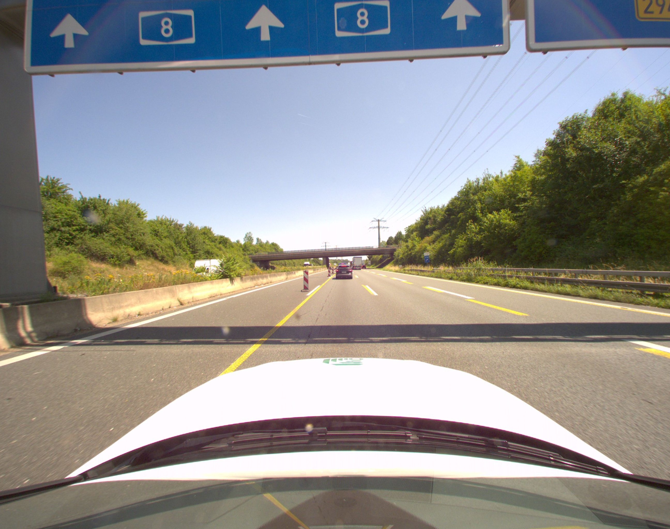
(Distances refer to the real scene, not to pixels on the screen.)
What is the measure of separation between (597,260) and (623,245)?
163 centimetres

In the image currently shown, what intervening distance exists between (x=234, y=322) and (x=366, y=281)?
16801mm

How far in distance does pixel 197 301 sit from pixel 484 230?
3107 centimetres

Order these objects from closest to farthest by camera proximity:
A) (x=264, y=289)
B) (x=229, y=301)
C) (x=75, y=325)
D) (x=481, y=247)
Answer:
(x=75, y=325), (x=229, y=301), (x=264, y=289), (x=481, y=247)

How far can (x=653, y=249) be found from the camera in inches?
501

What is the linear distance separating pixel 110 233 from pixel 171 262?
1151cm

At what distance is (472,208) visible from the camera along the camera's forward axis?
113 ft

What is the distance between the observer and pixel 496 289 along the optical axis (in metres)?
14.3

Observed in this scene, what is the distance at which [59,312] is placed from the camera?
229 inches

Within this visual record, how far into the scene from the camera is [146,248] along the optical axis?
42.8m

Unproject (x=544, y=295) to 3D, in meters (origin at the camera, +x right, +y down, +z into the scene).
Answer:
(9.53, 1.47, 11.68)

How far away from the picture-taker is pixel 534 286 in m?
14.0

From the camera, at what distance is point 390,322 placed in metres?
6.53

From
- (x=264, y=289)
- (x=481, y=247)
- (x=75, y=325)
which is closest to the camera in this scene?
(x=75, y=325)

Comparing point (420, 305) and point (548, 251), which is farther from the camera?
point (548, 251)

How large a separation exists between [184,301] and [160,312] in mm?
1584

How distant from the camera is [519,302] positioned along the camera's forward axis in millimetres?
9428

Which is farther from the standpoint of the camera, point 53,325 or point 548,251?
point 548,251

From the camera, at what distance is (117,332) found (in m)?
5.89

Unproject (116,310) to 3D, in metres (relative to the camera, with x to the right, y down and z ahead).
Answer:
(-6.44, 1.35, 7.22)

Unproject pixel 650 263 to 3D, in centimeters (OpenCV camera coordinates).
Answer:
(1573, 1, 1269)

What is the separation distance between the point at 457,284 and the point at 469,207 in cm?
2327

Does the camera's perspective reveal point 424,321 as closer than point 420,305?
Yes
